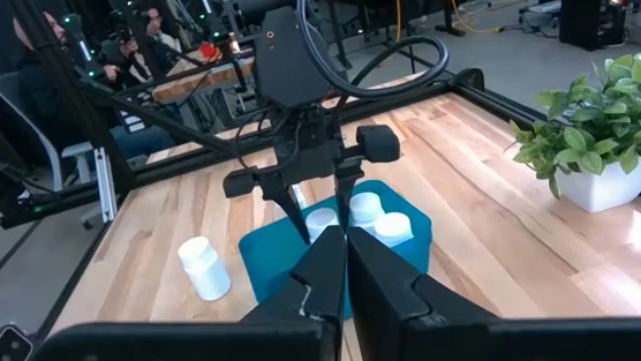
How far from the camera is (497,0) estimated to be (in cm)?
488.4

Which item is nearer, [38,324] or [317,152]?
[317,152]

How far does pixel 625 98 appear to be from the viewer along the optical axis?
34.1 cm

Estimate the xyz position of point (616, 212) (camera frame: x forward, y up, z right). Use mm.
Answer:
(407, -35, 321)

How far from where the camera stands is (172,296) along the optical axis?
47.2 cm

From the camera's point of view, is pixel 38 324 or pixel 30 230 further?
pixel 30 230

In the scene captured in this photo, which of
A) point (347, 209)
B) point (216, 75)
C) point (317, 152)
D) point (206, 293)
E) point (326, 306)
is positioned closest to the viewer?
point (326, 306)

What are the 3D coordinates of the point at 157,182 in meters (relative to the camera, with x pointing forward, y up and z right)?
(0.797, -0.005, -0.349)

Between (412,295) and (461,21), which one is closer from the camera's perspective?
(412,295)

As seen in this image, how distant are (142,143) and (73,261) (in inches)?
38.58

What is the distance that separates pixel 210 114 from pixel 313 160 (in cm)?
172.1

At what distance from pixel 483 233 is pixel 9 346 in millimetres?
551

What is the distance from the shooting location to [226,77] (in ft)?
5.621

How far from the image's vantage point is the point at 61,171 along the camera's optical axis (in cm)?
219.8

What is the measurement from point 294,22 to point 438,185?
13.28 inches

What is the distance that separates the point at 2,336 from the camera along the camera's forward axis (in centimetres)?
40.8

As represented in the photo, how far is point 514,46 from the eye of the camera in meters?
3.501

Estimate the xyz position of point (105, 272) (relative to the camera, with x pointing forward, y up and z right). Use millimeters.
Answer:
(556, -139, -323)

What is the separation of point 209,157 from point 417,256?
1.832 feet

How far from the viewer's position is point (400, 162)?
0.622 metres

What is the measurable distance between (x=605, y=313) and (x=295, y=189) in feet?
1.340

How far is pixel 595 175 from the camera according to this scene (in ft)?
1.248

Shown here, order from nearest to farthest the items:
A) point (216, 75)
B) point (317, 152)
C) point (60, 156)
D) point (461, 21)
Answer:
point (317, 152) < point (216, 75) < point (60, 156) < point (461, 21)
